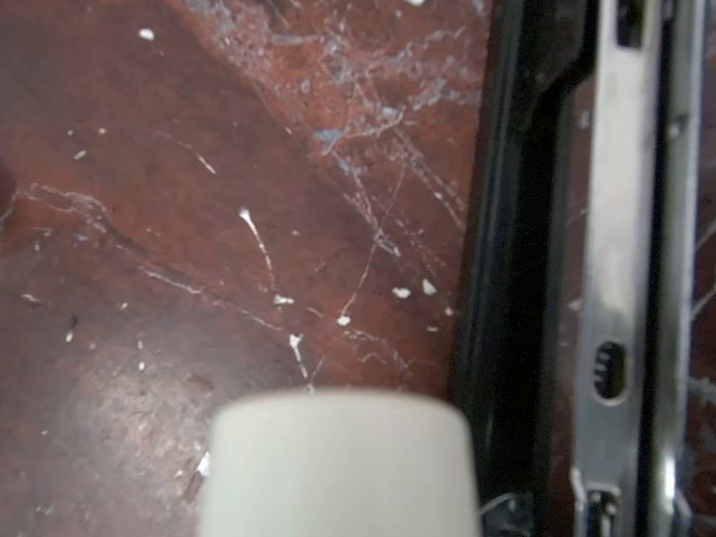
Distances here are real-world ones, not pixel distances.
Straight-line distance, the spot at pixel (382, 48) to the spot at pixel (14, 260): 10.1 cm.
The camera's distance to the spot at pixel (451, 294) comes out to 10.4 cm.
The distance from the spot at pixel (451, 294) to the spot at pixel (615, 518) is 4.9 cm.
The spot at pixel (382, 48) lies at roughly 10.8 cm from the camera.
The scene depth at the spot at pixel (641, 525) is 7.1 cm.
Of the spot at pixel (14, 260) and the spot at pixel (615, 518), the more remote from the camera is the spot at pixel (14, 260).
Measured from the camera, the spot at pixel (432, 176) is 10.5 cm away.
